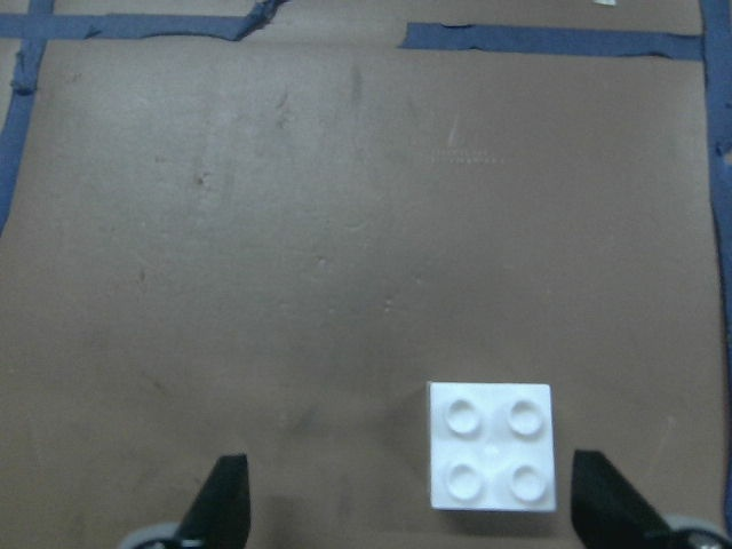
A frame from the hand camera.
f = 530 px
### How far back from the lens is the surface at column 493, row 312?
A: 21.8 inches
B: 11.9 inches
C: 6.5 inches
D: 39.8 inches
C: 6.5 inches

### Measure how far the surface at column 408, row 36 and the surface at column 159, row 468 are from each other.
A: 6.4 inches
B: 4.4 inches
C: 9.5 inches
A: 6.4 inches

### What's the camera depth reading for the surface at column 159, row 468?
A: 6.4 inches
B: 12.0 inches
A: 6.4 inches

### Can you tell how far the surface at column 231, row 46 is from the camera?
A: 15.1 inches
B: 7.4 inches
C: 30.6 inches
B: 7.4 inches

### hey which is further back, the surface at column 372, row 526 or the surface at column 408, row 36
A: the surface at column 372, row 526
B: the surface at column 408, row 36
B: the surface at column 408, row 36

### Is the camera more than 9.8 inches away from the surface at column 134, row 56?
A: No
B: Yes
A: No

